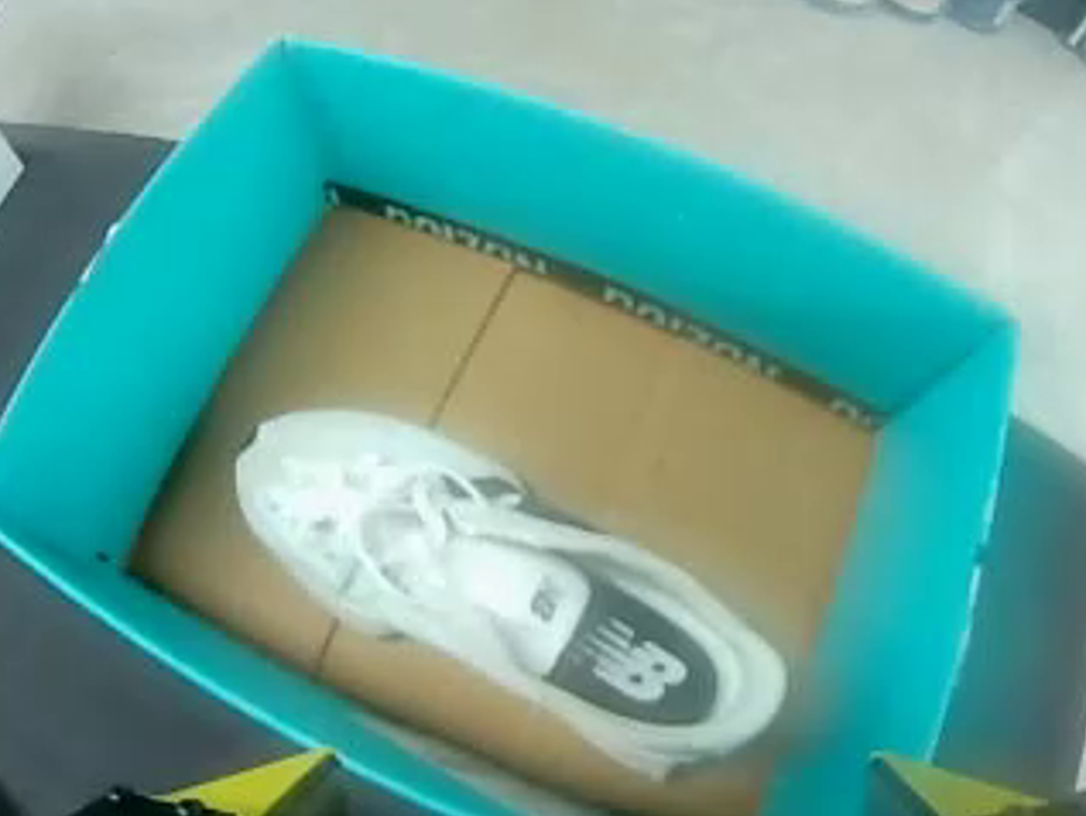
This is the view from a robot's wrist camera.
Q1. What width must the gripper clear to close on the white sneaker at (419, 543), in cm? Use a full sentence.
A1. For the white sneaker at (419, 543), the width is 7.5 cm.

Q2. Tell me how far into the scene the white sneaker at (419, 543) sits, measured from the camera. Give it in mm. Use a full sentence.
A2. The white sneaker at (419, 543) is at a depth of 308 mm.

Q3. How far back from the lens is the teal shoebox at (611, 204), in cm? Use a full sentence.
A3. The teal shoebox at (611, 204) has a depth from the camera of 34.9 cm.

